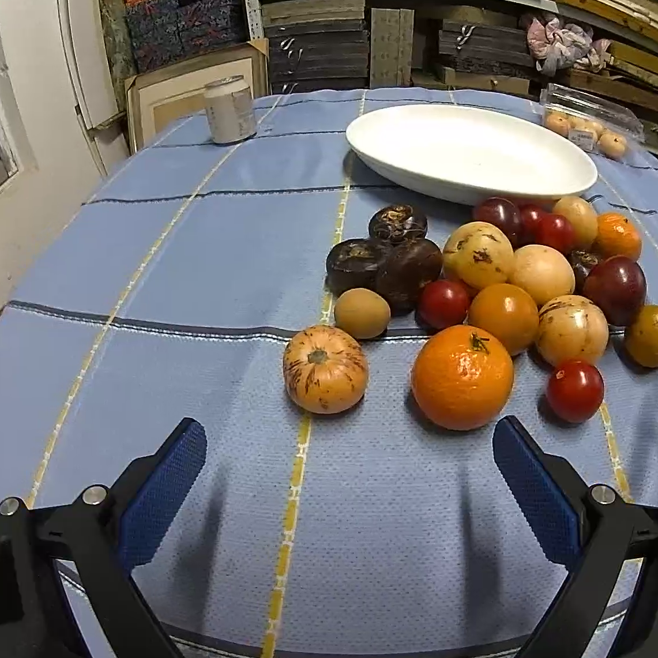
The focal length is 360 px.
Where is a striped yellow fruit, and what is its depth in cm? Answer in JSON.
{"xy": [324, 368], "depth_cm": 14.9}
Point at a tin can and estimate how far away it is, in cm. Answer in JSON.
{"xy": [229, 109], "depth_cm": 38.3}
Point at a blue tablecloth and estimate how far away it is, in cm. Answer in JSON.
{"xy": [176, 284], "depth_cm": 23.4}
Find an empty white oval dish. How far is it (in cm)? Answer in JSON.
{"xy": [470, 151], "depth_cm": 35.1}
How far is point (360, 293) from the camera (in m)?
0.185
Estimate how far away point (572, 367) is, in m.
0.143
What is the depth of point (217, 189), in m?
0.327
